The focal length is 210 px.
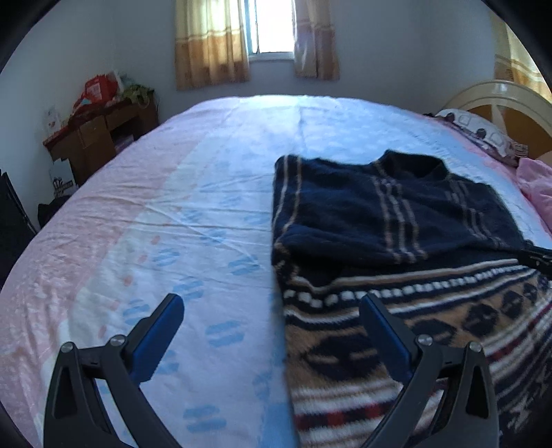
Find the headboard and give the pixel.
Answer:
[496,99]

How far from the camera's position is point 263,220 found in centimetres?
24.4

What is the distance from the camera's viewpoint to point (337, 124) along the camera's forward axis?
0.53 meters

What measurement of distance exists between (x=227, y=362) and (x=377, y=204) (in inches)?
8.58

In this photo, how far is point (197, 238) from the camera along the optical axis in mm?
225

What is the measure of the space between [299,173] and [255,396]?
25.0cm

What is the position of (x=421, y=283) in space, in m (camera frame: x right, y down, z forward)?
(0.142, 0.045, 0.155)

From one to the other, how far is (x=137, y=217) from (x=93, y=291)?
0.13 metres

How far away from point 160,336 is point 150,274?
0.445ft

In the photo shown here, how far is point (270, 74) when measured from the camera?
1566 millimetres

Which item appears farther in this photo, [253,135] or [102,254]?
[253,135]

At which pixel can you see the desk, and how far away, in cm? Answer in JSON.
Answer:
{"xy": [100, 138], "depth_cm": 111.2}

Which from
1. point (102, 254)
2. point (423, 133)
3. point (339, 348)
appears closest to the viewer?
point (339, 348)

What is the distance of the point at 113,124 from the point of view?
123.2cm

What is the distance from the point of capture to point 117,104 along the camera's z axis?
1197mm

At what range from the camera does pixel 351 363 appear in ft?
0.38

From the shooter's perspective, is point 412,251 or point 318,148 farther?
point 318,148

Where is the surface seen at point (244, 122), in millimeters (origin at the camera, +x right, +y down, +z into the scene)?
(-74, -339, 566)

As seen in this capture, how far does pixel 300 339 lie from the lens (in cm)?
13.2

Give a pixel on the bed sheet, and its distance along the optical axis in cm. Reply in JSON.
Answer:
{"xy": [193, 206], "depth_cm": 27.1}
